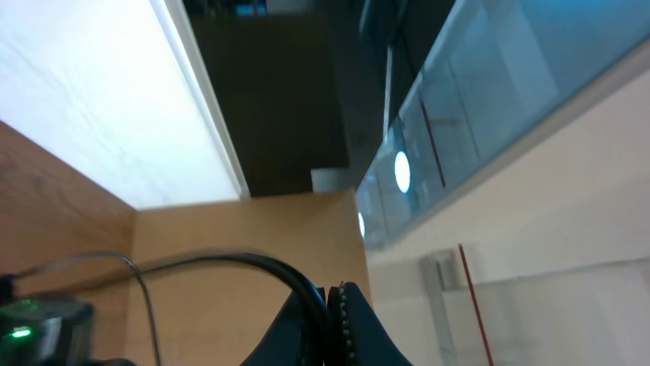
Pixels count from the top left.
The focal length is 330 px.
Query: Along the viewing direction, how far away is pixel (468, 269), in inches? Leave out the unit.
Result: 121.5
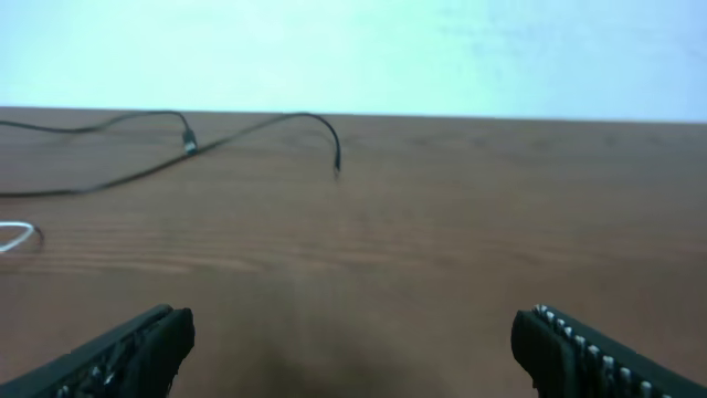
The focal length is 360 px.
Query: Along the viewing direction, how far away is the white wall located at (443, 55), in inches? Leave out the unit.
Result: 22.4
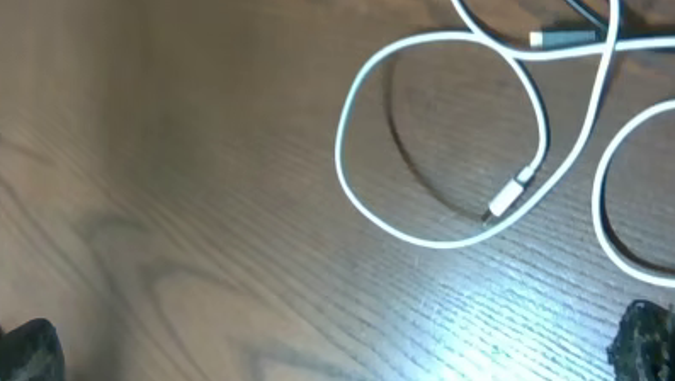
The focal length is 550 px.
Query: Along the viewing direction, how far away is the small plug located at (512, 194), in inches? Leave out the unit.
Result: 9.5
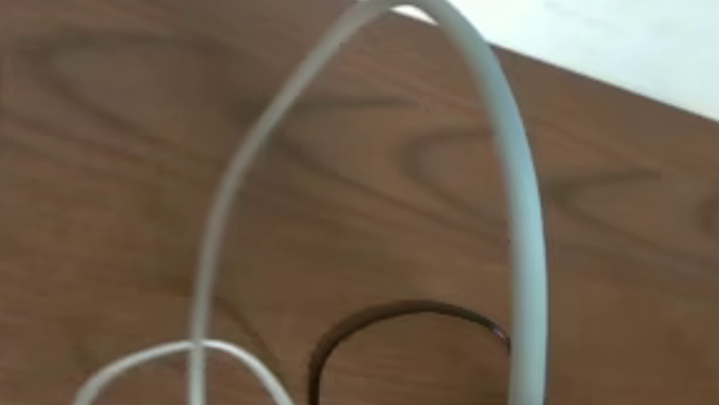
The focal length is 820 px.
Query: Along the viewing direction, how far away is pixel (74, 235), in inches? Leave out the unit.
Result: 16.5
